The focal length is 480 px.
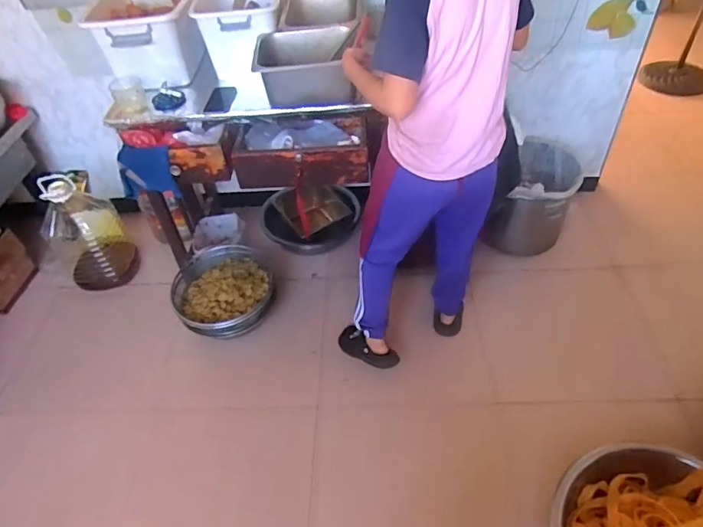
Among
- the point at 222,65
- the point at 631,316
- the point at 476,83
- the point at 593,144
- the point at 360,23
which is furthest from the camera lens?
the point at 593,144

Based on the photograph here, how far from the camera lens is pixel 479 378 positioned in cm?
169.4

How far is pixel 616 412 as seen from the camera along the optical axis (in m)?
1.48

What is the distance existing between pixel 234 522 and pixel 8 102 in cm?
169.5

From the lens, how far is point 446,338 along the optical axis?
1770 mm

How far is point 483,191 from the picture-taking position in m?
1.33

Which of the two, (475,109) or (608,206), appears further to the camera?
(608,206)

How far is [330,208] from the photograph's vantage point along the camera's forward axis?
7.146 ft

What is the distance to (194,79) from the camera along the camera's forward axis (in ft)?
5.06

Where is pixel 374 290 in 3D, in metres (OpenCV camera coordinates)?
(0.073, 0.088, 1.564)

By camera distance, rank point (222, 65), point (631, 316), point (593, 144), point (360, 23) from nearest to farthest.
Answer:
1. point (360, 23)
2. point (222, 65)
3. point (631, 316)
4. point (593, 144)

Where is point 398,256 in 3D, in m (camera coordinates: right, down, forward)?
(0.145, -0.020, 1.484)

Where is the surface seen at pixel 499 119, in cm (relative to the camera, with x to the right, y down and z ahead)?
(36.7, -35.7, 119.7)

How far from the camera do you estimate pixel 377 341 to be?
1.62 metres

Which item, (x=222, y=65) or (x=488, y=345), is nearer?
(x=222, y=65)

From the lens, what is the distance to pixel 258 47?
4.664 feet

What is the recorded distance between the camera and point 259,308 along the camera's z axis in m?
1.74

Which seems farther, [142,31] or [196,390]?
[196,390]

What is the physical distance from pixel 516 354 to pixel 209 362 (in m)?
1.09

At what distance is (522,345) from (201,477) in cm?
116.2

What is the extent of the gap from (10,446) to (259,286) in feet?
3.11

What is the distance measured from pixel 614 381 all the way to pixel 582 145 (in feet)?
3.36

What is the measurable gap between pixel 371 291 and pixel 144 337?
2.883 feet
